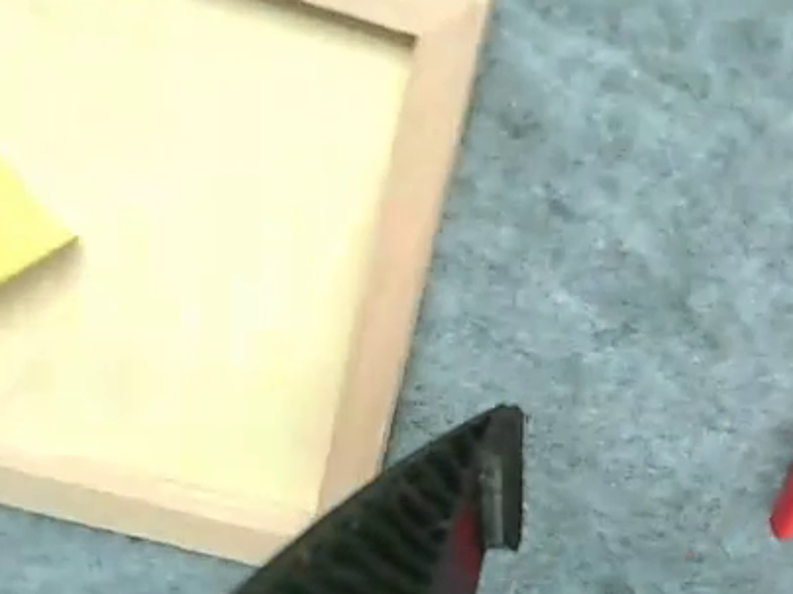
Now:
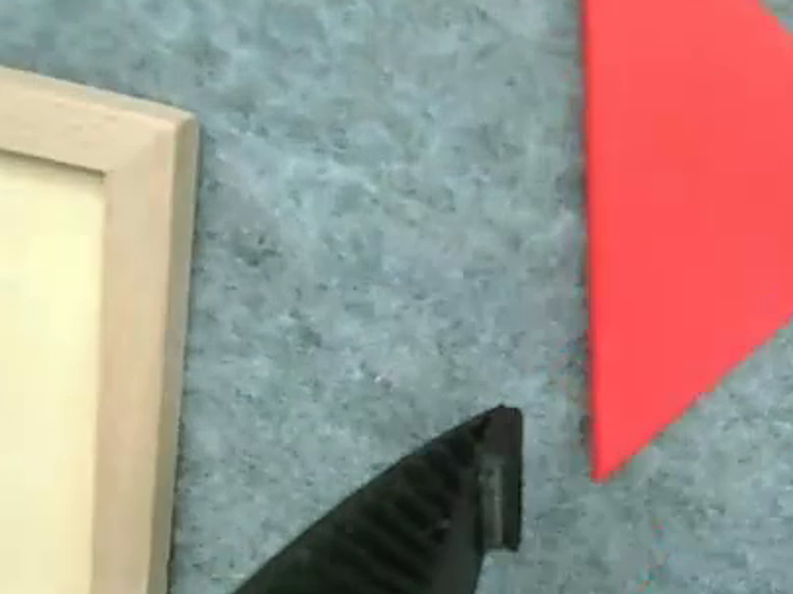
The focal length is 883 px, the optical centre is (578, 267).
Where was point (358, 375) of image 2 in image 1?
[595, 248]
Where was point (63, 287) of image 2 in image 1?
[345, 145]
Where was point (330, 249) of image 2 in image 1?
[591, 127]
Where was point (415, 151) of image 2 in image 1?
[682, 40]
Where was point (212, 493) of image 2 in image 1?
[442, 353]
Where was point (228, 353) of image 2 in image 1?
[479, 220]
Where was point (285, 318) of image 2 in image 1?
[537, 189]
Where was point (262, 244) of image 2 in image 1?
[527, 118]
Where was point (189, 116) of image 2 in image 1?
out of view
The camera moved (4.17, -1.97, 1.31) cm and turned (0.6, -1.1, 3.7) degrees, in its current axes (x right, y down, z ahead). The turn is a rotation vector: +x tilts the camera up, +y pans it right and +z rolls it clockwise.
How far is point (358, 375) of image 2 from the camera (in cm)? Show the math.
Match in image 1: (595, 248)
Lens distortion: small
Corrected for the turn = (595, 248) rotated by (-0.6, 1.1, -3.7) degrees = (611, 256)
Parallax in x = 611 - 358 = 253 px
Pixels from centre = 611 - 578 = 33 px
Depth = (focal length × move right - pixels from centre × move ahead) / parallax = (883 × 4.17 - 33 × 1.31) / 253 = (3682.11 - 43.23) / 253 = 3638.88 / 253 = 14.4 cm
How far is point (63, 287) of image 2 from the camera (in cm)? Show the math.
Match in image 1: (345, 145)
Lens distortion: small
Corrected for the turn = (345, 145) rotated by (-0.6, 1.1, -3.7) degrees = (356, 170)
Parallax in x = 356 - 63 = 293 px
Pixels from centre = 356 - 578 = -222 px
Depth = (focal length × move right - pixels from centre × move ahead) / parallax = (883 × 4.17 - (-222) × 1.31) / 293 = (3682.11 - (-290.82)) / 293 = 3972.93 / 293 = 13.6 cm
